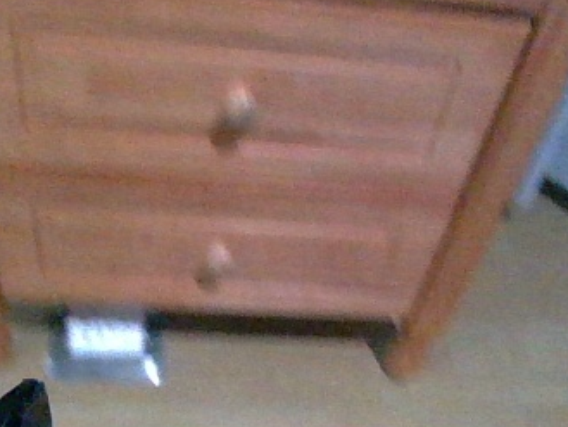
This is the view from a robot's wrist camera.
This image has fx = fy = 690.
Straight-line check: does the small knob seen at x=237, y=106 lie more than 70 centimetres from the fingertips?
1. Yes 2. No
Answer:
2. No
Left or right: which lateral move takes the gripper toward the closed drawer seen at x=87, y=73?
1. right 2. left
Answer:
2. left
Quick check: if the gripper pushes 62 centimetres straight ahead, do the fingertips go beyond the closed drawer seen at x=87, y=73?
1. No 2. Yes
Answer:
2. Yes
